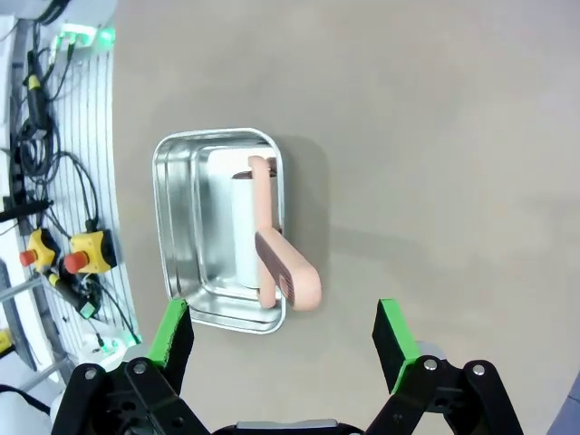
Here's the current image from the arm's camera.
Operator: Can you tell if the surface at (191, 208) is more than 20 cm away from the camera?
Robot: Yes
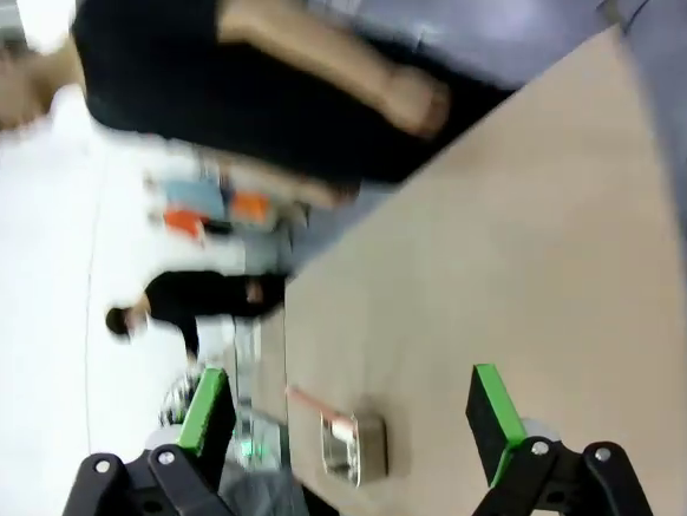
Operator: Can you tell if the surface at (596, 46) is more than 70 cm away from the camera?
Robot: No
